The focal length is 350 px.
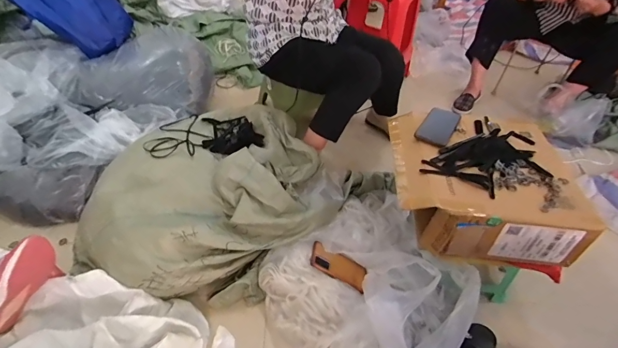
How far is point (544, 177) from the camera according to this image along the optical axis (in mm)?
736

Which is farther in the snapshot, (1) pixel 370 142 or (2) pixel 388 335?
(1) pixel 370 142

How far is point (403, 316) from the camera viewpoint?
2.455 ft

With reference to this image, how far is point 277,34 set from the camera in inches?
42.87

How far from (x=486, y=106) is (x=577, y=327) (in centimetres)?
108.0

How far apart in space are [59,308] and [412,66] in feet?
5.303

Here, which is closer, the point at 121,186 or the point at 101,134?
the point at 121,186

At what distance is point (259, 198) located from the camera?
834 mm

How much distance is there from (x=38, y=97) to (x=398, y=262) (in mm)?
1244

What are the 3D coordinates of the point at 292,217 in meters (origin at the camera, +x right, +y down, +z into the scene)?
(-0.040, 0.107, 0.852)

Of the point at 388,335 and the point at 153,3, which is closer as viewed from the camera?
the point at 388,335

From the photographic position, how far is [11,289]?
69.4 cm

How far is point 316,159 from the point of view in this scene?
3.338ft

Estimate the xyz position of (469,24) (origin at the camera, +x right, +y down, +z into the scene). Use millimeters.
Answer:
(1070, -997, 2323)

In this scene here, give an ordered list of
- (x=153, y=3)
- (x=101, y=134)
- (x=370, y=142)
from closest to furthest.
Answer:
(x=101, y=134) < (x=370, y=142) < (x=153, y=3)

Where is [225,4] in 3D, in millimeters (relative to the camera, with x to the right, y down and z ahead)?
(-474, -962, 1974)

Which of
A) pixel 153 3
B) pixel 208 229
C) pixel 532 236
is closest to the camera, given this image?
pixel 532 236

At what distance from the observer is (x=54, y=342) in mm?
690

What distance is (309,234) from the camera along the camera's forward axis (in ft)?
2.820

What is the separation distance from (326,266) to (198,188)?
37.1 cm

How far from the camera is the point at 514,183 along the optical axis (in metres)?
0.734

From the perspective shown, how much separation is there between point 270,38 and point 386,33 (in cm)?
62.8

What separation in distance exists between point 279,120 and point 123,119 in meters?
0.510
